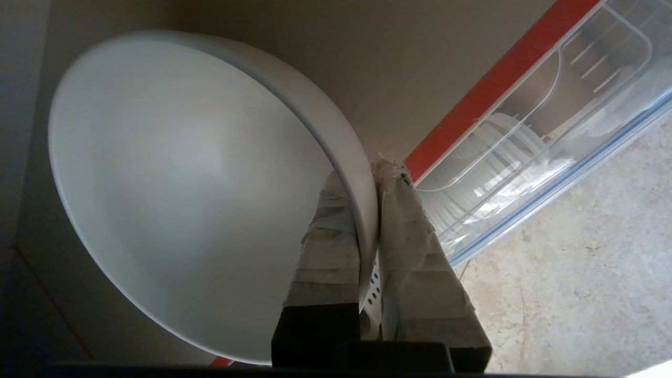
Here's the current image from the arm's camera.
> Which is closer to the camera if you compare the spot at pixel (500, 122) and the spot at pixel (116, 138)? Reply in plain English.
Between the spot at pixel (500, 122) and the spot at pixel (116, 138), the one closer to the camera is the spot at pixel (116, 138).
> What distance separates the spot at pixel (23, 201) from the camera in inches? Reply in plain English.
Along the camera's viewing axis, the spot at pixel (23, 201) is 13.5 in out.
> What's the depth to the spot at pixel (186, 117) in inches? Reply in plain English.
The spot at pixel (186, 117) appears at a camera distance of 5.6 in.
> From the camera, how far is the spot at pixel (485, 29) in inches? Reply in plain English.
The camera sees the spot at pixel (485, 29) at a depth of 4.8 in.
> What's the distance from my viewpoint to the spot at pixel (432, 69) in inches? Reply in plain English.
The spot at pixel (432, 69) has a depth from the camera of 5.3 in.
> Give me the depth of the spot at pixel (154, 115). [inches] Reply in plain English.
Judging by eye, the spot at pixel (154, 115) is 5.4 in from the camera.
